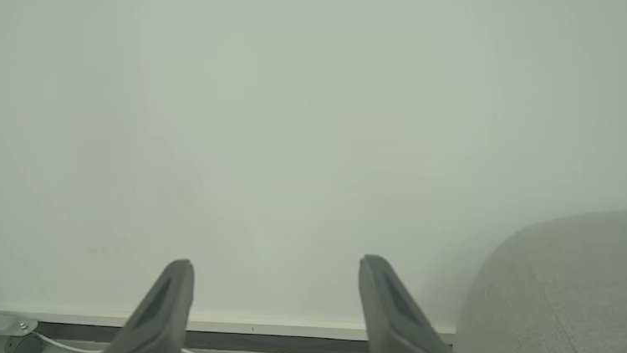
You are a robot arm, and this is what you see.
The Euclidean distance from the small dark caster at (25, 348) to the surface at (48, 148) measures 41.7 cm.
Seen from the camera, the small dark caster at (25, 348) lies at a depth of 71.0 cm.
From the lens, the surface at (394, 188) is about 56.9 cm away.
